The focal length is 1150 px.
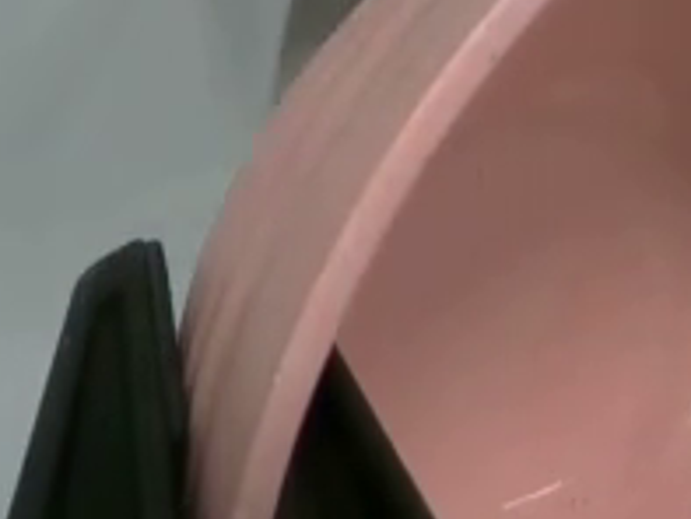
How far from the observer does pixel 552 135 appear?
0.152 m

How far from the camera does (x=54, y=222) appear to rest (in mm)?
317

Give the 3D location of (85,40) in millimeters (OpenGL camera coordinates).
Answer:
(-63, 53, -280)

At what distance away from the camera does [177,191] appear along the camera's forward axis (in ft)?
1.131

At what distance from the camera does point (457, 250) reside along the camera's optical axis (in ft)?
0.498

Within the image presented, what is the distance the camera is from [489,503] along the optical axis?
0.170 m

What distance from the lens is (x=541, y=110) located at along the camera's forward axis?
149 millimetres

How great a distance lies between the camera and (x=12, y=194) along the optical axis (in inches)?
11.79

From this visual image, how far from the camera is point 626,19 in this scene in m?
0.145

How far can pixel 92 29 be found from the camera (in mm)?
279
